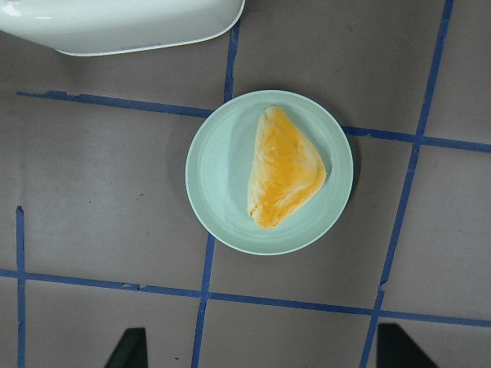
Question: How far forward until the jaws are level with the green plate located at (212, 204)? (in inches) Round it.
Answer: 12 in.

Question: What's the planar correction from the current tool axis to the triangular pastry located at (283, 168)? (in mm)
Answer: 46 mm to the right, then 60 mm up.

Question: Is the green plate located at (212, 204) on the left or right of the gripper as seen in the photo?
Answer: Left.

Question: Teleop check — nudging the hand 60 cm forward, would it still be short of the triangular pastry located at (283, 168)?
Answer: No.

